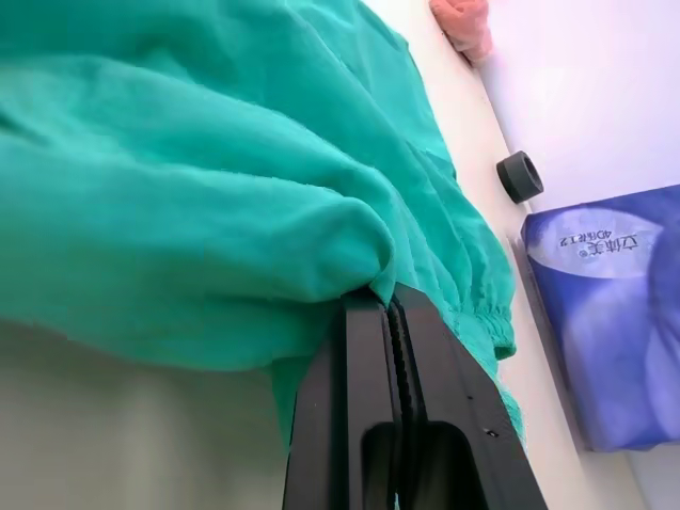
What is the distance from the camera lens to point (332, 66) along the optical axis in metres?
0.138

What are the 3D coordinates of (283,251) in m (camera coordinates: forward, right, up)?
(0.077, -0.010, 0.001)

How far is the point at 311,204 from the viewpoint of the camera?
0.080 meters

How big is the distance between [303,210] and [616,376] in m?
0.396

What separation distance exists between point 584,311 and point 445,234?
0.916ft

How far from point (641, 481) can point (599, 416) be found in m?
0.202

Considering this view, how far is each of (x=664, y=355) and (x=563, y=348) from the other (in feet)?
0.254

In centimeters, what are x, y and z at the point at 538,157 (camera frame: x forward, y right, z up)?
(62.6, 29.4, 14.5)

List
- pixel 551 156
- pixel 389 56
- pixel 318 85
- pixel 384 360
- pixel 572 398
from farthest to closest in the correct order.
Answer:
pixel 551 156
pixel 572 398
pixel 389 56
pixel 318 85
pixel 384 360

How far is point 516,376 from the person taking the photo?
344 mm

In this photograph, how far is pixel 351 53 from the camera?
223 millimetres

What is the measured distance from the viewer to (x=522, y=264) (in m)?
0.462

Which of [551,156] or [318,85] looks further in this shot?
[551,156]

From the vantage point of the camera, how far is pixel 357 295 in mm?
81

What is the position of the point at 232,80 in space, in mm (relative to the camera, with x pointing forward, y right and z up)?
(122, -31, 51)

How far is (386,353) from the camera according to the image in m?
0.070

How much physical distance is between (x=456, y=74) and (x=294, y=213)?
0.598m

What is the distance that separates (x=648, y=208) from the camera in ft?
1.356

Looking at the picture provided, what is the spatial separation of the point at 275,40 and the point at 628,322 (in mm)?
395

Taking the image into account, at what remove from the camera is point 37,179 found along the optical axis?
88 mm

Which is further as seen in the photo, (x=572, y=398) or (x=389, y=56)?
(x=572, y=398)

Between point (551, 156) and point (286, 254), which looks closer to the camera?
point (286, 254)

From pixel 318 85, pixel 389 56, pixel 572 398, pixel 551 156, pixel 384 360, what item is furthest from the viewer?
pixel 551 156
